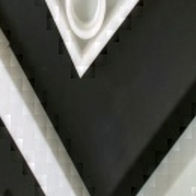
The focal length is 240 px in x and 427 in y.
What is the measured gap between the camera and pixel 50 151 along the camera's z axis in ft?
0.687

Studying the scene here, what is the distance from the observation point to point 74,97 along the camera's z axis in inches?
9.09

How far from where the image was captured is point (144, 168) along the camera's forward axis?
0.815 feet

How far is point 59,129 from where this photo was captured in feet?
0.771

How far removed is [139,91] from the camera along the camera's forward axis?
23.5cm

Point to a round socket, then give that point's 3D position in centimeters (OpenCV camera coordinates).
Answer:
(83,0), at (-1.3, -4.9, 21.4)

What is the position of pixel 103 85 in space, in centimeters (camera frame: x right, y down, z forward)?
(0.5, -0.7, 23.1)

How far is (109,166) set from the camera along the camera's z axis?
0.246 metres

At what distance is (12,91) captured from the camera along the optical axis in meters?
0.198

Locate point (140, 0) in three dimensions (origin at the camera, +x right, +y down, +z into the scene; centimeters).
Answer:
(4.0, -5.1, 22.1)

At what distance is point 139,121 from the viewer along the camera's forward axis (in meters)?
0.240

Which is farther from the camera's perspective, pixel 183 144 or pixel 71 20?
pixel 183 144

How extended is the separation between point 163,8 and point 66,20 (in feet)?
0.301

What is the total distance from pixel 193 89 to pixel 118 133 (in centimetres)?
7.9

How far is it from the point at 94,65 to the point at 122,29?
3.3cm

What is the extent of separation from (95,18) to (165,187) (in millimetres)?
110

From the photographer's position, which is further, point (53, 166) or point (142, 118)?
point (142, 118)

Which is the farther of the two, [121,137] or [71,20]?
[121,137]
